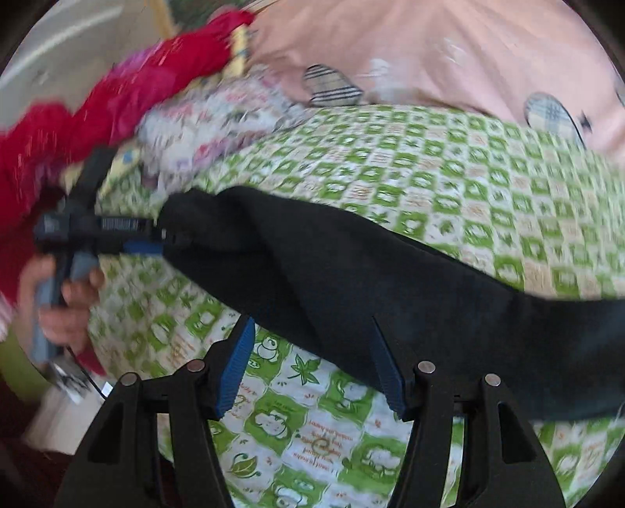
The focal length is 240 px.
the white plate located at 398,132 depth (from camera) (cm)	can't see any white plate
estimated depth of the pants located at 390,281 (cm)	17.7
